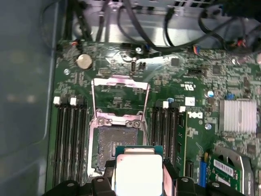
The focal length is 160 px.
Of the finned heatsink at (238, 116) and the cpu at (138, 172), the one with the larger depth is the finned heatsink.
Looking through the camera, the motherboard socket at (109, 141) is about 8.3 inches away.
The distance of the cpu at (138, 172) from the spot at (203, 57) is about 6.8 inches.
The Euclidean distance from the spot at (78, 65) to the finned heatsink at (238, 116) measures 8.7 inches.
The spot at (203, 57) appears at a camera distance of 8.7 inches.
Measured in 3D, the distance from the spot at (42, 152) to the motherboard socket at (109, 141) is 3.3 inches.
